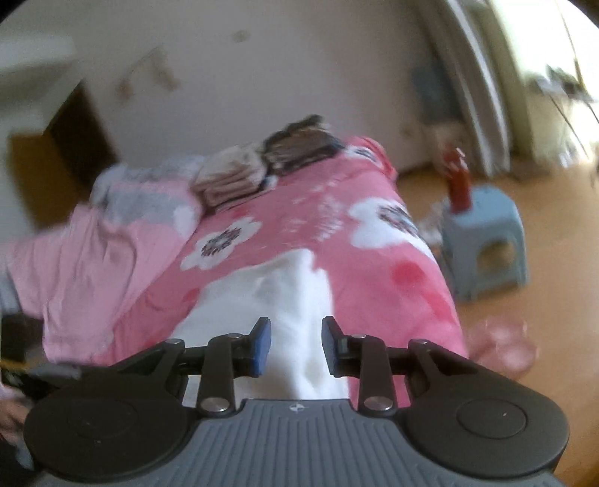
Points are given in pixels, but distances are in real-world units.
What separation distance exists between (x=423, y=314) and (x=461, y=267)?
2.114ft

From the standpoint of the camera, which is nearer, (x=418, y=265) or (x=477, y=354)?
(x=418, y=265)

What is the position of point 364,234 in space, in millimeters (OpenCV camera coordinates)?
(111, -42, 456)

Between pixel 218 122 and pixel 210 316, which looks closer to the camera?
pixel 210 316

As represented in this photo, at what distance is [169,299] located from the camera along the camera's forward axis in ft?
1.98

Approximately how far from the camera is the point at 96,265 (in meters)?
0.67

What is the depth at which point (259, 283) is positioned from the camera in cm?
37.3

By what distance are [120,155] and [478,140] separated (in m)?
2.70

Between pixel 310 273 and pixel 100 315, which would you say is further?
pixel 100 315

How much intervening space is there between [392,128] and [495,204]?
1.21 m

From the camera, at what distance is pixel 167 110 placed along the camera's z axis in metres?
1.74

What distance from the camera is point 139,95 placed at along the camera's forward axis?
5.496 feet

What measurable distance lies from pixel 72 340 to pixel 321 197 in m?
0.74

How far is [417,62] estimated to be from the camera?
54.74 inches

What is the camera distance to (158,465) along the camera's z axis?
0.04 m

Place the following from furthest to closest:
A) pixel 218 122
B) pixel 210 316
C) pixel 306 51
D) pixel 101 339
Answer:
pixel 218 122, pixel 306 51, pixel 101 339, pixel 210 316

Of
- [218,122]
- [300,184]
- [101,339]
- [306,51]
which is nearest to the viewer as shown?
[101,339]

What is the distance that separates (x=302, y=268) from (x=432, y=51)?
190.1 centimetres

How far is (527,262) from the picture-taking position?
787mm

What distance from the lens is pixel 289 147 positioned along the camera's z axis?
1.00 meters

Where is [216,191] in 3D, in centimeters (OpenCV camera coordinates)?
(-30.7, -25.6, 100.5)

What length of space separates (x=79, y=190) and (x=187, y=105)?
1.48m

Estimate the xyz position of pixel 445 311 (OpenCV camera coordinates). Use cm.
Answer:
(17.5, 6.2, 29.4)
